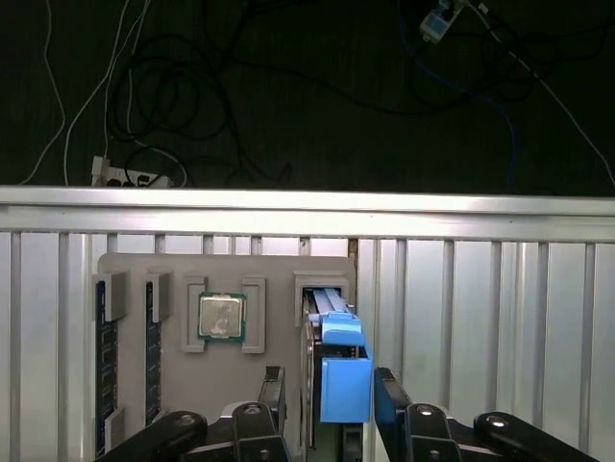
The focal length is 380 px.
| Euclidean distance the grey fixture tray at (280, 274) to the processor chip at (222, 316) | 2.2 inches |
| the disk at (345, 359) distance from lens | 6.1 inches |
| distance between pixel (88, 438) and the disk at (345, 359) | 11.0 inches |
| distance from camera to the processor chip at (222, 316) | 11.5 inches |
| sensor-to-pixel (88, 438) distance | 12.3 inches |
